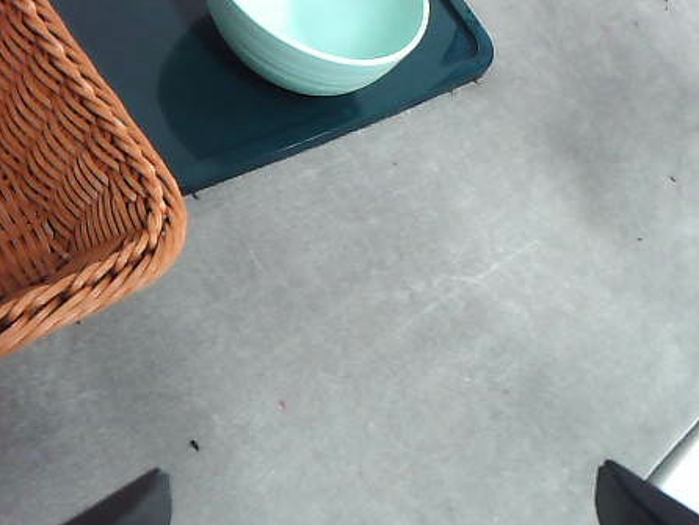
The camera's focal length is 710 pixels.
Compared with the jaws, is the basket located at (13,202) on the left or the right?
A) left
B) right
A

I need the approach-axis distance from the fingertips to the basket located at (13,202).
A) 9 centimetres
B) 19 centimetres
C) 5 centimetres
B

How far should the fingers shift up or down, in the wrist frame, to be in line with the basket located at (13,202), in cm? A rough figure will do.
up 1 centimetre

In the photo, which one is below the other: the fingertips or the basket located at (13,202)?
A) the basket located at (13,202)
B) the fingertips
B

